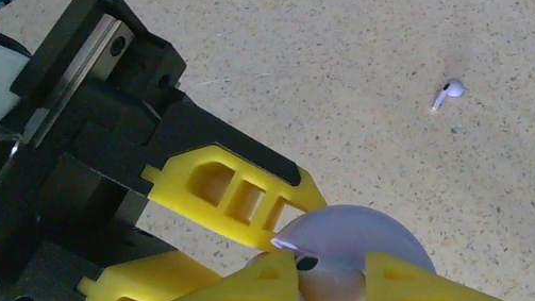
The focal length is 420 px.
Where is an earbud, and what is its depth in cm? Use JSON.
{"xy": [454, 88], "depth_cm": 35.4}
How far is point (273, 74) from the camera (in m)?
0.395
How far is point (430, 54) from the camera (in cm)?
38.4
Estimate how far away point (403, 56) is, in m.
0.386
